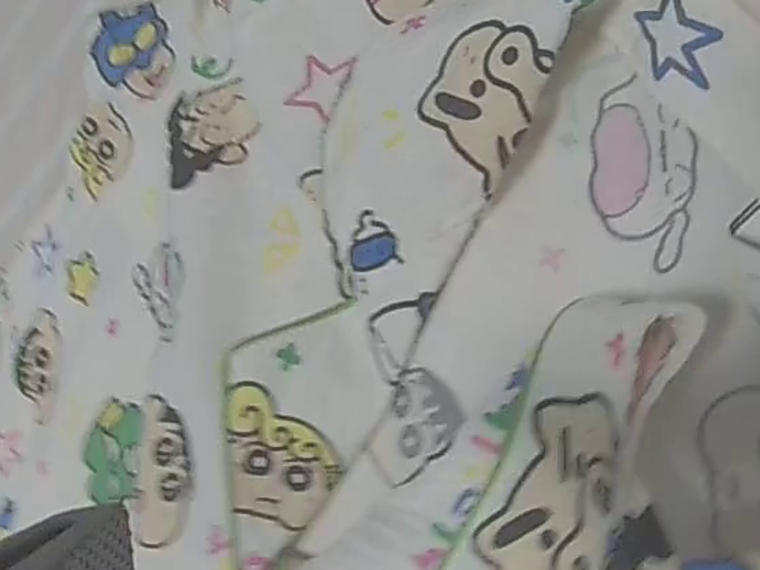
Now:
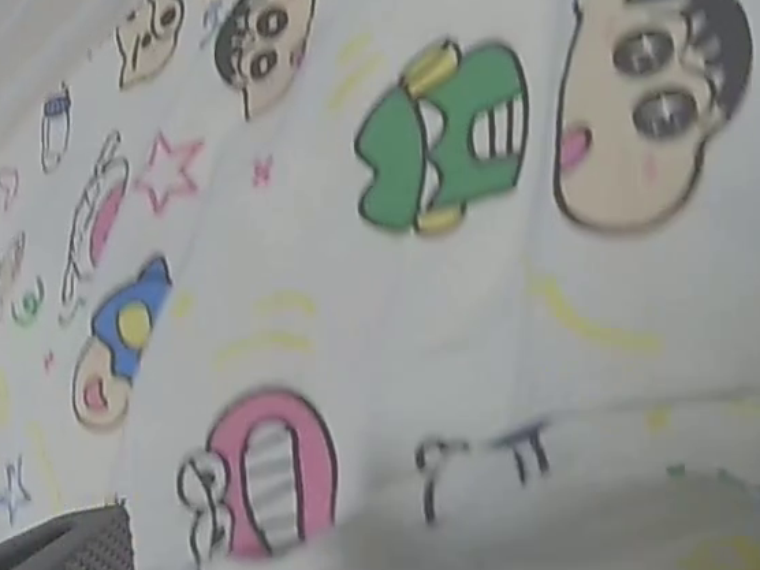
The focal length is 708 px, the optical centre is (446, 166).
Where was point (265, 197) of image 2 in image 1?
[46, 478]
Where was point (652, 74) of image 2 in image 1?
[166, 465]
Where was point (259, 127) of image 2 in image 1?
[41, 431]
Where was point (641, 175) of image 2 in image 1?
[160, 519]
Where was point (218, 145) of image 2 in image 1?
[26, 435]
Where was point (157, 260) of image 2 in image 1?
[9, 503]
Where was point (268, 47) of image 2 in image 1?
[41, 373]
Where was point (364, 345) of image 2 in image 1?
hidden
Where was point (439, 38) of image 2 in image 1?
[110, 397]
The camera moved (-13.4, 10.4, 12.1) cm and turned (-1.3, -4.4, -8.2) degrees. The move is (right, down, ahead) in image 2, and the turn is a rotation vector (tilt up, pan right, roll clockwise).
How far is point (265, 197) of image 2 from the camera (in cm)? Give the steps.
Same point in image 1: (46, 478)
Lens distortion: too large to triangulate
Depth ≈ 18.3 cm
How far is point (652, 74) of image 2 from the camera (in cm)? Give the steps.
Same point in image 1: (166, 465)
Lens distortion: too large to triangulate
Depth ≈ 12.3 cm
